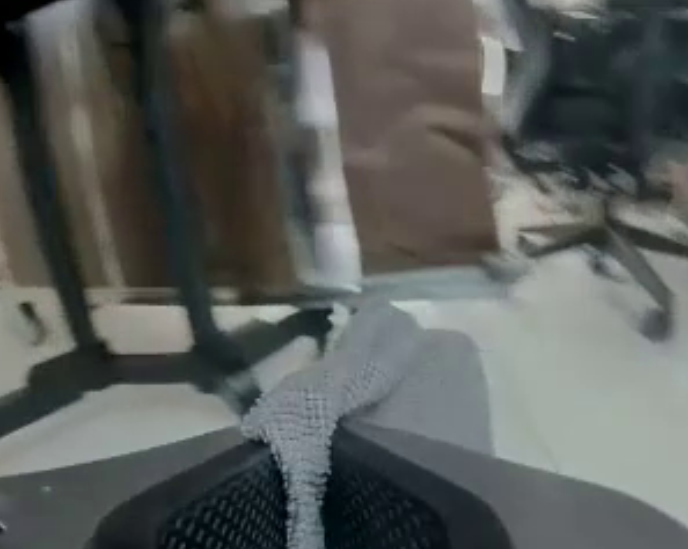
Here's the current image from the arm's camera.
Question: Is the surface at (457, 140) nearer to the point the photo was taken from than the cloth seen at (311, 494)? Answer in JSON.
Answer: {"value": false}

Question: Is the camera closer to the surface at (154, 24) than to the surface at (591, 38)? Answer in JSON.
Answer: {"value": true}

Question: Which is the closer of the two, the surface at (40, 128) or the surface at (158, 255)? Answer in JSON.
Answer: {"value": "surface at (40, 128)"}

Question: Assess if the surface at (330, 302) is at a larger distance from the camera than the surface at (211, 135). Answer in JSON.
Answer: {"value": true}

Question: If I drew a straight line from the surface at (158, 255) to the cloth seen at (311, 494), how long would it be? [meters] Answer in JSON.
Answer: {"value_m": 0.549}

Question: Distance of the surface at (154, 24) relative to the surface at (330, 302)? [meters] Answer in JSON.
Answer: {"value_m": 0.464}

